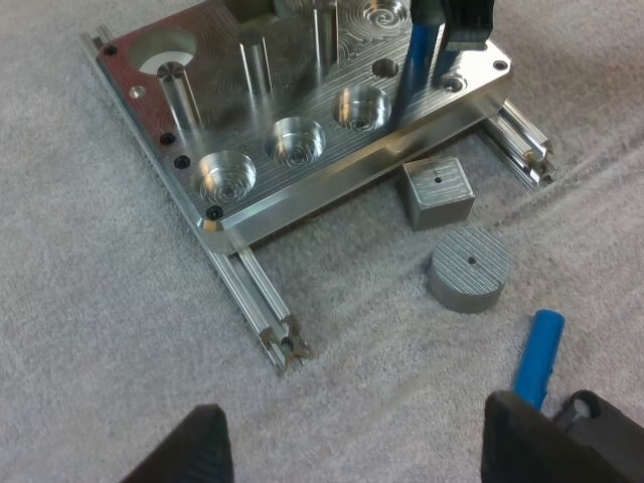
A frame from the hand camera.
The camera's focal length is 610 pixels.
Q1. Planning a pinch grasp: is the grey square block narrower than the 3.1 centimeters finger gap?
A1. no

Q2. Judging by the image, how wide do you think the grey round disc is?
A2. 4.8 centimeters

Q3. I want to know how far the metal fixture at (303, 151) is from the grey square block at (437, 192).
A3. 9.4 centimeters

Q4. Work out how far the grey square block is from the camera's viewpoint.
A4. 41.1 centimeters

